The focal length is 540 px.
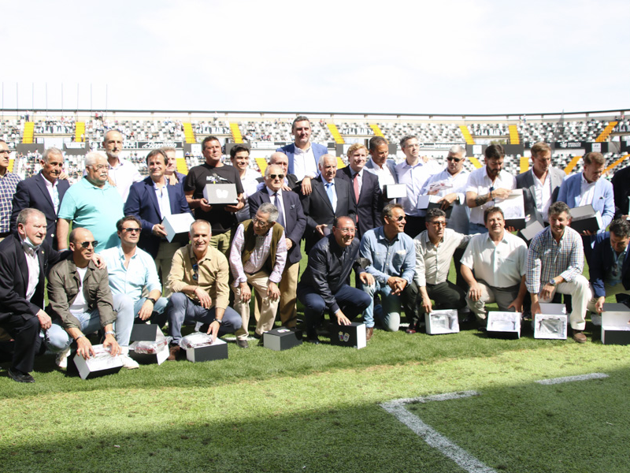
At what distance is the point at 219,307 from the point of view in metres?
5.21

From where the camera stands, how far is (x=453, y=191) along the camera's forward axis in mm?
6277

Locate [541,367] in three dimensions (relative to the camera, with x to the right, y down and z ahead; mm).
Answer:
(1894, 1097, 4469)

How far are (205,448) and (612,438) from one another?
2385 mm

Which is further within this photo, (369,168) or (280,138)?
(280,138)

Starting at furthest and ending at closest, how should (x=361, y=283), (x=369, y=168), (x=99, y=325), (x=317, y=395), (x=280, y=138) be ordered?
(x=280, y=138), (x=369, y=168), (x=361, y=283), (x=99, y=325), (x=317, y=395)

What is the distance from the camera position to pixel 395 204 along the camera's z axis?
5774 millimetres

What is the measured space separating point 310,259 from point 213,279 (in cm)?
101

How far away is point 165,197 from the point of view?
580 cm

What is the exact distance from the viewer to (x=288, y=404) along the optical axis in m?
3.81

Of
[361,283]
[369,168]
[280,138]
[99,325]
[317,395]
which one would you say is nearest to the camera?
[317,395]

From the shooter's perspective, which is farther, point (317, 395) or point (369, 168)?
point (369, 168)

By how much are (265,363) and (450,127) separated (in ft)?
189

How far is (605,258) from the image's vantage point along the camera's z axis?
5.54 m

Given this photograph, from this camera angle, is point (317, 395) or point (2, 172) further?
point (2, 172)

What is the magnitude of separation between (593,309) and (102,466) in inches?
190

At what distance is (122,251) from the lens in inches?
200

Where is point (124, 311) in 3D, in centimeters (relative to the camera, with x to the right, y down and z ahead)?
(-162, 64, 473)

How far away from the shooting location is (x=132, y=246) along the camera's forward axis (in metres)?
5.06

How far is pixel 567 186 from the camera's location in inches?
237

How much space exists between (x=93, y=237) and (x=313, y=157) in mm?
3027

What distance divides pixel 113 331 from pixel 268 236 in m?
1.68

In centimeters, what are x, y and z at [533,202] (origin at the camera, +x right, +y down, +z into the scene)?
(251, -39, 614)
